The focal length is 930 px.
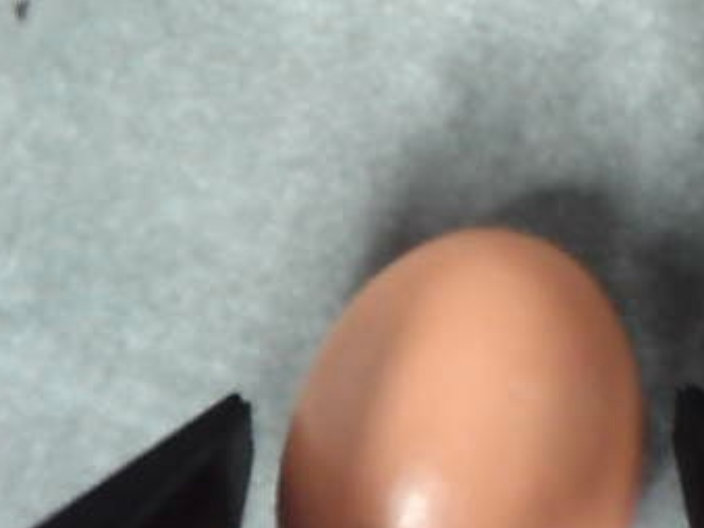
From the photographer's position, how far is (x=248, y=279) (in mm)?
149

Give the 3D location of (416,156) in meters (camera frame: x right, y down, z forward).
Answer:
(0.010, -0.016, 0.141)

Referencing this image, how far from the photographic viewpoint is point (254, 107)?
0.148 m

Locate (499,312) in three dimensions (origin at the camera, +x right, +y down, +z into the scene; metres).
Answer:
(0.017, 0.006, 0.106)

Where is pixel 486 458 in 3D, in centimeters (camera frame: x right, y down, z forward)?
(1.5, 2.1, 10.2)

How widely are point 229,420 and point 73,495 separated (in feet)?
0.167

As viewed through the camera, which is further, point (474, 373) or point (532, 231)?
point (532, 231)

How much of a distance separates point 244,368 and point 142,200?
0.104 ft

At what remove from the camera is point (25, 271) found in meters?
0.160

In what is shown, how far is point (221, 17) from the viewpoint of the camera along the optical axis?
0.150m

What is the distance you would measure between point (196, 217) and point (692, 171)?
0.076 meters

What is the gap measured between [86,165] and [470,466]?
0.087m

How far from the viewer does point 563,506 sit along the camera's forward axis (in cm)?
10.2

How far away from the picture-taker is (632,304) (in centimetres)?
13.2

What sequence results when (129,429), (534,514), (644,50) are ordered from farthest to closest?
(129,429), (644,50), (534,514)

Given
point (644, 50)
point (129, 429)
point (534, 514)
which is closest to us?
point (534, 514)

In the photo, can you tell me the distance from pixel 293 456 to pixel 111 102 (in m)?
0.072

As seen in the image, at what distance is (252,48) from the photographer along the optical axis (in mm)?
149

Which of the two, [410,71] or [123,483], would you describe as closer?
[123,483]

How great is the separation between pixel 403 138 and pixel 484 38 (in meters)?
0.019

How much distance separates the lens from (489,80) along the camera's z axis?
0.451 feet

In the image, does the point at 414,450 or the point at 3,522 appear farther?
the point at 3,522

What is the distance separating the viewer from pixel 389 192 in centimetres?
14.2
